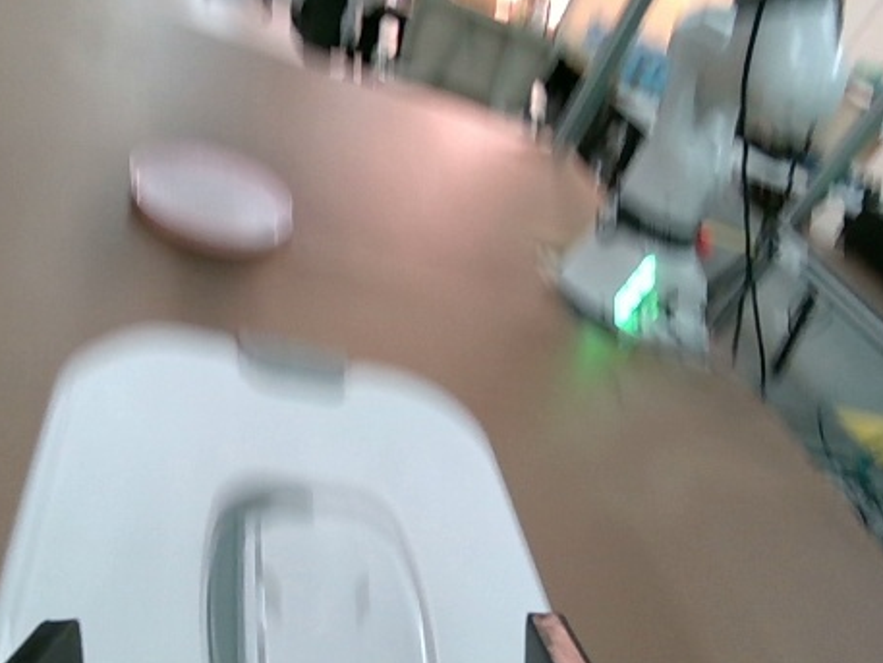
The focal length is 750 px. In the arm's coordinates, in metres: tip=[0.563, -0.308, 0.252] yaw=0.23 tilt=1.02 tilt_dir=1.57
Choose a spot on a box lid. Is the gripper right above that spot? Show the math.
Box lid: at (120, 457)
Going straight down, the gripper lands: below the picture
Gap right in the picture ≈ -0.055 m
Gap up in the picture ≈ 0.140 m
Picture right, in the arm's axes = (cos(yaw), sin(yaw)) = (cos(0.23), sin(0.23)) = (0.974, 0.228)
Picture up, in the arm's axes = (-sin(yaw), cos(yaw)) = (-0.228, 0.974)
Move = gap right × picture right + gap up × picture up = -0.055 × (0.974, 0.228) + 0.140 × (-0.228, 0.974) = (-0.085, 0.124) m
New position = tip + move = (0.563, -0.308) + (-0.085, 0.124) = (0.478, -0.184) m
Length of the move = √((-0.085)² + 0.124²) = 0.150 m
Lined up (within 0.02 m)? 0.150 ≥ 0.02, so no
